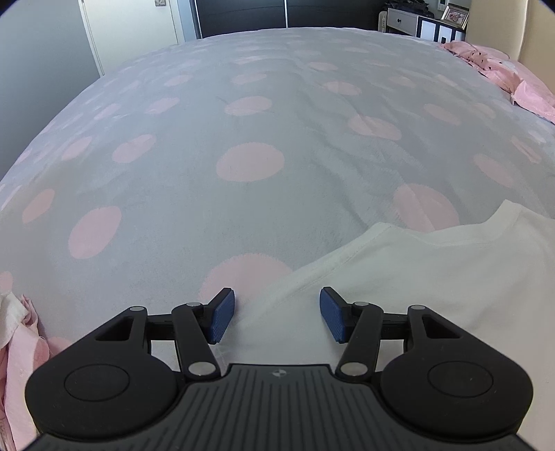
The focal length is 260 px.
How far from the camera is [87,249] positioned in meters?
0.205

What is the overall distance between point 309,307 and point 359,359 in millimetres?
94

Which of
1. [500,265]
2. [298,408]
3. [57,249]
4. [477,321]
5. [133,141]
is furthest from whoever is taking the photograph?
[133,141]

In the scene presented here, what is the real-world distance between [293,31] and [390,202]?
1011mm

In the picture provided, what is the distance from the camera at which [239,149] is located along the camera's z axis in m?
0.283

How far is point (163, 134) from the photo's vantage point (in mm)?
325

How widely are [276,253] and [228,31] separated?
216.2 centimetres

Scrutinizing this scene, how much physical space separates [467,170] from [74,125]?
787mm

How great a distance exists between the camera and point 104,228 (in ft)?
0.723

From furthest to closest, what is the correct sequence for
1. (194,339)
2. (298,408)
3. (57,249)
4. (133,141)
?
1. (133,141)
2. (57,249)
3. (194,339)
4. (298,408)

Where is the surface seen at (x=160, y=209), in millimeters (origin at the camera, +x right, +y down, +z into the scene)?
(-114, -21, 230)

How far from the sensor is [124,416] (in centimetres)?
3.8

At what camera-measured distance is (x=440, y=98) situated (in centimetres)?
39.0

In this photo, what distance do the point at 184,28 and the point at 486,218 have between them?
2.246 m

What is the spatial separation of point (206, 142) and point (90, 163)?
0.197m

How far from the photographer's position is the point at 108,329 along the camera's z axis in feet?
0.243

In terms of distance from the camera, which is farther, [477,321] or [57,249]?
[57,249]

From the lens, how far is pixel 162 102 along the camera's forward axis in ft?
1.342

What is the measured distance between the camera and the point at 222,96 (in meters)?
0.392

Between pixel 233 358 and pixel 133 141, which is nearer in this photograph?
pixel 233 358

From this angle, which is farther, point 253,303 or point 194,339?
point 253,303

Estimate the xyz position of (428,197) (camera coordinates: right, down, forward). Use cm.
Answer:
(14.8, -3.5, 22.6)

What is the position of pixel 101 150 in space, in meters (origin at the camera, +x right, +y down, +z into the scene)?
(-0.283, -0.129, 0.326)
